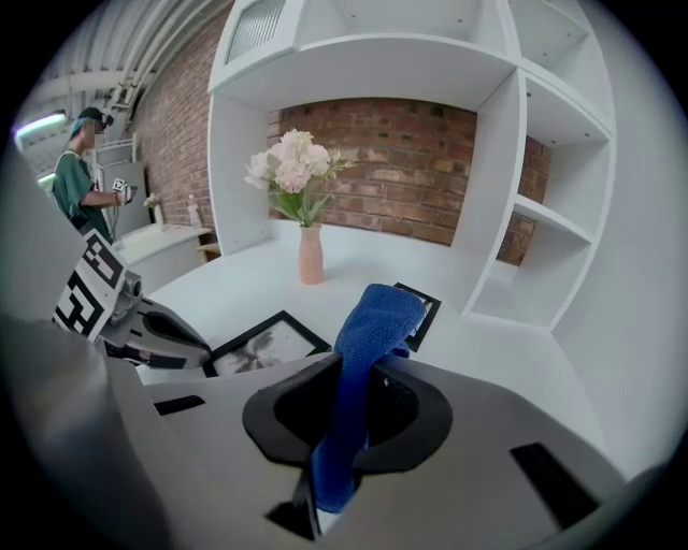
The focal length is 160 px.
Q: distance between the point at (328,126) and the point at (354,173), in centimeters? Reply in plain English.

The real-world distance between the point at (328,126) and the point at (354,173) is approximately 20 cm.

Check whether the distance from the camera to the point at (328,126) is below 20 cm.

No.

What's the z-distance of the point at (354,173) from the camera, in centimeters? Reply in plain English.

Measured from the camera, the point at (354,173) is 51 cm away.

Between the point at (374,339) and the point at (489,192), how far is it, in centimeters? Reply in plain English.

The straight-line distance between the point at (489,192) and the point at (374,339) is 37 cm.

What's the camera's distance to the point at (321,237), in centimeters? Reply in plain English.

The estimated depth of the point at (321,237) from the camera is 57 cm.

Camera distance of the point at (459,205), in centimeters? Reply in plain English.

In camera coordinates, the point at (459,205) has a depth of 46 cm.

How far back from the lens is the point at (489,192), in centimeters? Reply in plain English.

The image puts the point at (489,192) at a depth of 25 cm.

